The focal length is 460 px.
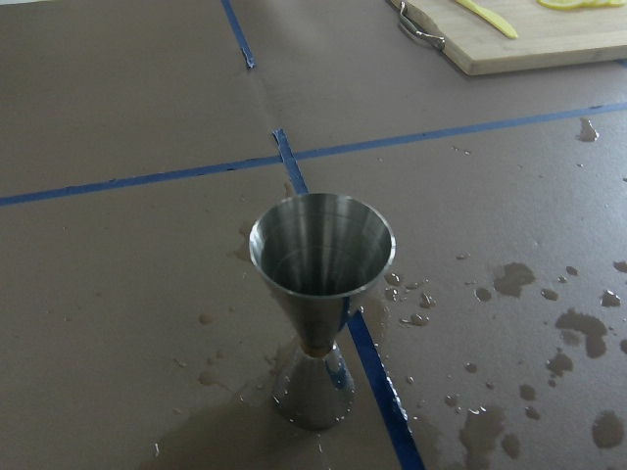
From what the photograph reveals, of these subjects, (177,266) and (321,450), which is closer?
(321,450)

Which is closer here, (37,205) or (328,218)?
(328,218)

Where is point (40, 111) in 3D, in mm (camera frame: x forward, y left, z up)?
(367, 221, 102)

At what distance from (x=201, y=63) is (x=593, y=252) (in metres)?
0.354

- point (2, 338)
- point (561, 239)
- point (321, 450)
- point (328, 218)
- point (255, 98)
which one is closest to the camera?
point (328, 218)

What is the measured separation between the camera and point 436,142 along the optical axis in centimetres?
35.9

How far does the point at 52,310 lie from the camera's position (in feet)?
0.840

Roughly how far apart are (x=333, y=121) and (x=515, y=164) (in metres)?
0.145

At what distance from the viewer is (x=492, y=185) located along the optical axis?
13.05 inches

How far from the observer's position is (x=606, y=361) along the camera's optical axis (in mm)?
249

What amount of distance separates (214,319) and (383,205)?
0.452 feet

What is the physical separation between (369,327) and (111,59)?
0.345 metres

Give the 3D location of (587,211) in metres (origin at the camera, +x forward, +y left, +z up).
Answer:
(0.319, -0.192, 0.019)

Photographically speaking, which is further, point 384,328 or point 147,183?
point 147,183

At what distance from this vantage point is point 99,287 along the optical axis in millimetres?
266

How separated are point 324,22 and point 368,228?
372 millimetres

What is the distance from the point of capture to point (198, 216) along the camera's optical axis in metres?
0.303

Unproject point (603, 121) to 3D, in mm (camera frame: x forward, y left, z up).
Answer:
(385, -246, 98)

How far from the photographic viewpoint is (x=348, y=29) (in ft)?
1.530

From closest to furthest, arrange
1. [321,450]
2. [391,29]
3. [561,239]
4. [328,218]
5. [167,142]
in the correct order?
[328,218] → [321,450] → [561,239] → [167,142] → [391,29]

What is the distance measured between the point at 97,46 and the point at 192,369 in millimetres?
345

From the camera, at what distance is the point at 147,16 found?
1.537ft

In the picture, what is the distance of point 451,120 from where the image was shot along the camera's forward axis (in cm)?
37.7
